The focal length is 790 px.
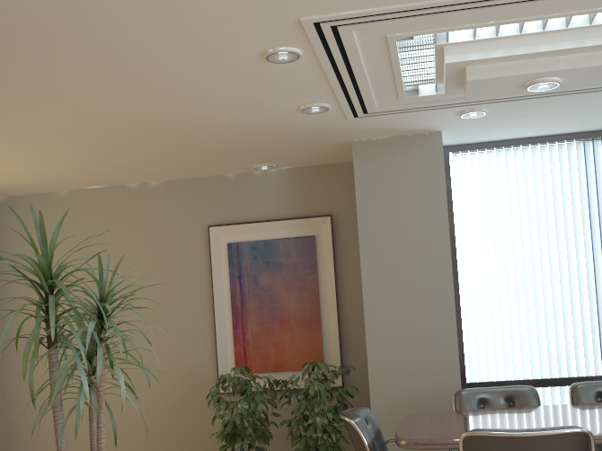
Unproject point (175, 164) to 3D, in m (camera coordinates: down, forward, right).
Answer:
(-0.57, 7.66, -1.20)

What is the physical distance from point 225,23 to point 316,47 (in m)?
0.63

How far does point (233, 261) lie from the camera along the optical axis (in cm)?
813

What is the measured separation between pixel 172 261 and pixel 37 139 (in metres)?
2.31

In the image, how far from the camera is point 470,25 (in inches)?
178

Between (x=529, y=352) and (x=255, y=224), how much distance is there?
9.75ft

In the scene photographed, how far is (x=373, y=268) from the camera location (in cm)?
698

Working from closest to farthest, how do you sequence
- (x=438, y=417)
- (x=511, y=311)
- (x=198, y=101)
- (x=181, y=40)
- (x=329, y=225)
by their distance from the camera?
(x=181, y=40), (x=438, y=417), (x=198, y=101), (x=511, y=311), (x=329, y=225)

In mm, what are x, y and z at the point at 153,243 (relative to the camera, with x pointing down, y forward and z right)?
(197, 8339, -1552)

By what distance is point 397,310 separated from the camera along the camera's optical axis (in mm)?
6904

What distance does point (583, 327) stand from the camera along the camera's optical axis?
733 cm

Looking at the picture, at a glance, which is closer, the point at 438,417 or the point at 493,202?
the point at 438,417

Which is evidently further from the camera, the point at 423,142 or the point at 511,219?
the point at 511,219

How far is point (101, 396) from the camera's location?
11.0ft

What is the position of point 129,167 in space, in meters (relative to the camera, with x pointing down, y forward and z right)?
(-0.55, 7.64, -1.63)

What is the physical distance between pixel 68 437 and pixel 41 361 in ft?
2.84

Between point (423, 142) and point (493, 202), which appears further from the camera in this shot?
point (493, 202)

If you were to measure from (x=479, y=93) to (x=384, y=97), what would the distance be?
0.83 m

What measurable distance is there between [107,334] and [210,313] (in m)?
1.15

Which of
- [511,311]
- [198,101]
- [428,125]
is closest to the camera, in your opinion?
[198,101]

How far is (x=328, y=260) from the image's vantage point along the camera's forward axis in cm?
796

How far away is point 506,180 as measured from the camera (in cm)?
766

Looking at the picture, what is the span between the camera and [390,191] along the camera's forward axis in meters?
7.03
